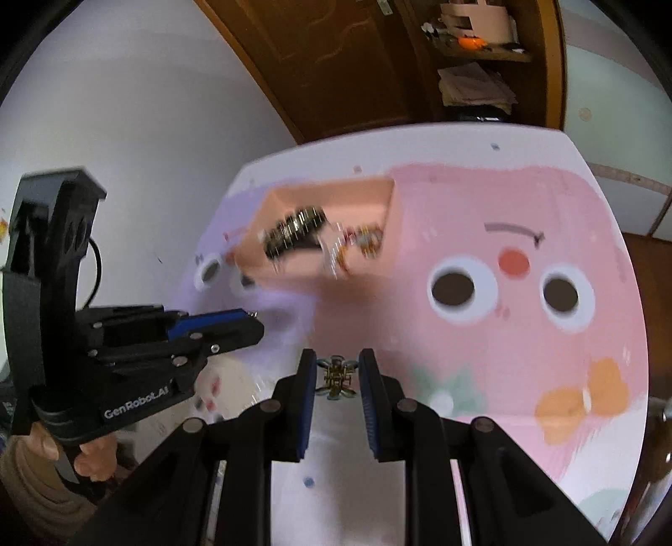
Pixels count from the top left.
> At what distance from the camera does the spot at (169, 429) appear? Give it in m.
Roughly 0.269 m from the viewpoint.
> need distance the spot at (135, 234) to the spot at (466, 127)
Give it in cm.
Best guess: 95.7 cm.
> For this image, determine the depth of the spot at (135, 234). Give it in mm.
Its depth is about 658 mm.
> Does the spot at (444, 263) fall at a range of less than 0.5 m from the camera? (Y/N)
Y
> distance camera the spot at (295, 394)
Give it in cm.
That's 8.7 cm.
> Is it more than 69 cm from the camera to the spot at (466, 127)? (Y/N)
N
